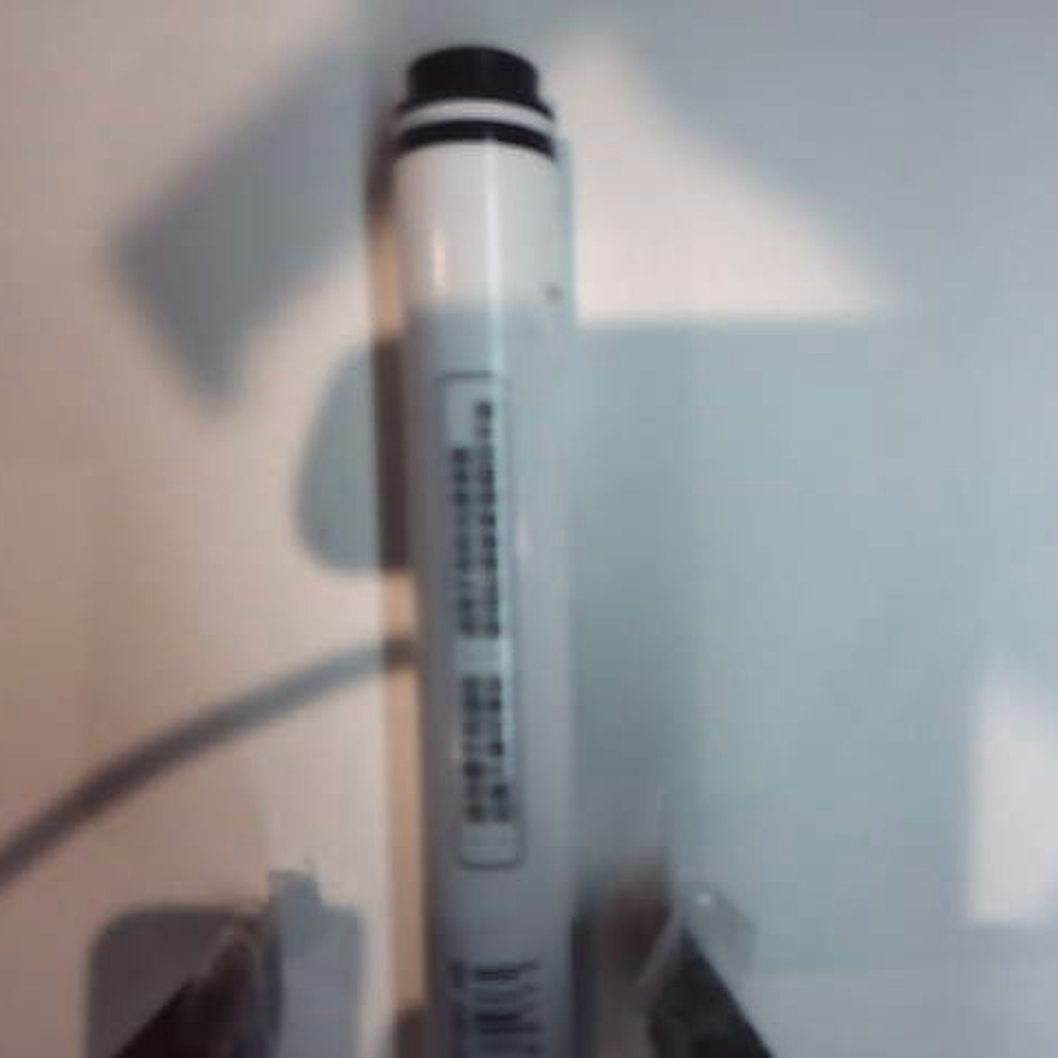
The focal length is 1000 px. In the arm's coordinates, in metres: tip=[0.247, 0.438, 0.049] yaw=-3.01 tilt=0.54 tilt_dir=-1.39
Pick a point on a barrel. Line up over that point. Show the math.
Barrel: at (490, 662)
Spot straight below the gripper: (470, 915)
Gap right in the picture ≈ 0.002 m
Gap up in the picture ≈ 0.026 m
Picture right, in the arm's axes = (cos(yaw), sin(yaw)) = (cos(-3.01), sin(-3.01)) = (-0.991, -0.131)
Picture up, in the arm's axes = (-sin(yaw), cos(yaw)) = (0.131, -0.991)
Move = gap right × picture right + gap up × picture up = 0.002 × (-0.991, -0.131) + 0.026 × (0.131, -0.991) = (0.001, -0.026) m
Goal = tip + move = (0.247, 0.438) + (0.001, -0.026) = (0.248, 0.412) m
Length of the move = √(0.001² + (-0.026)²) = 0.026 m
Already lined up (within 0.02 m)? 0.026 ≥ 0.02, so no
